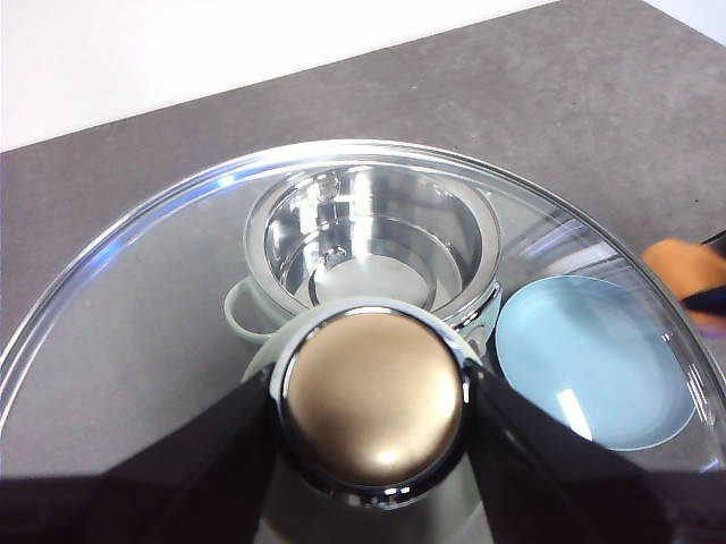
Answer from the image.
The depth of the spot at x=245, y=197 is 68.6 cm.
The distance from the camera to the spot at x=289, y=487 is 11.2 cm.
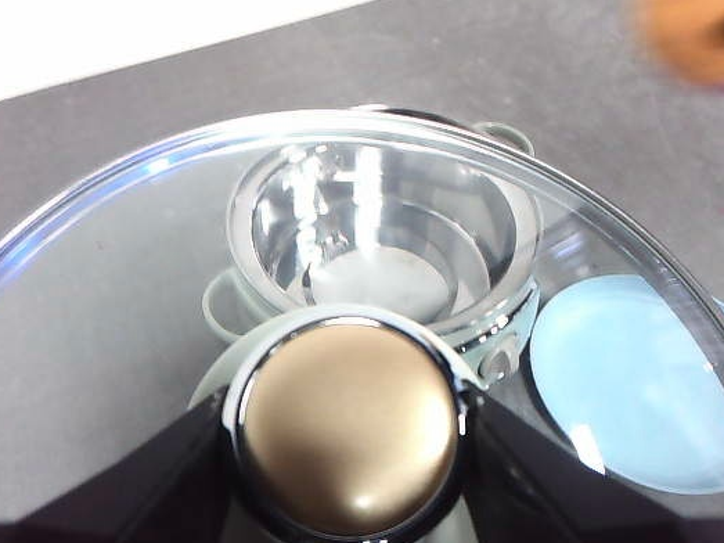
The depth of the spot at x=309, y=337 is 11.3 cm.
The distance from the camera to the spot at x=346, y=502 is 9.8 cm.
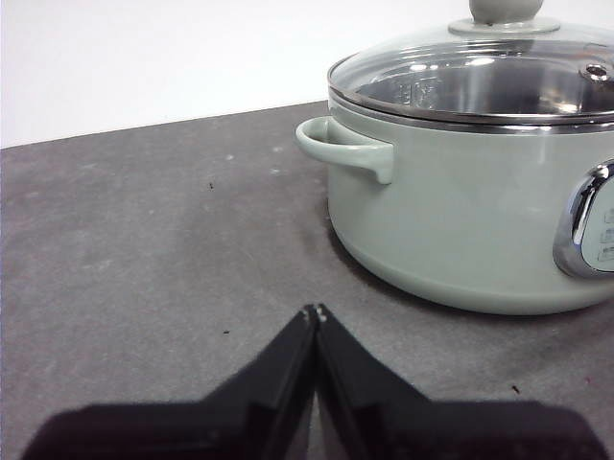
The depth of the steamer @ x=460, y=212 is 24.0 cm.
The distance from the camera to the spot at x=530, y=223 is 23.0 cm.
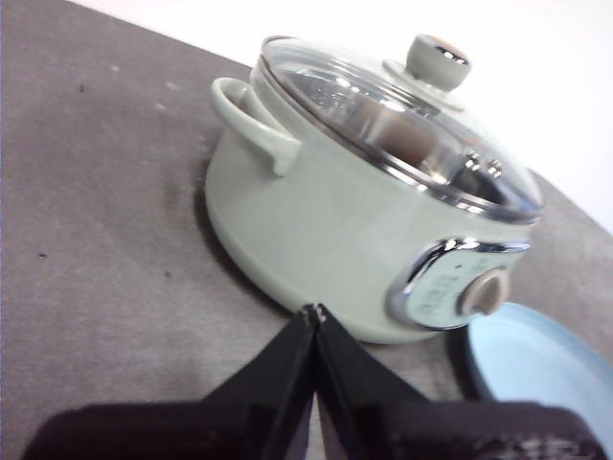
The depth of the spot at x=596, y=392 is 39.6 cm.
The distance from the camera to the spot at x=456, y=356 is 36.1 cm.
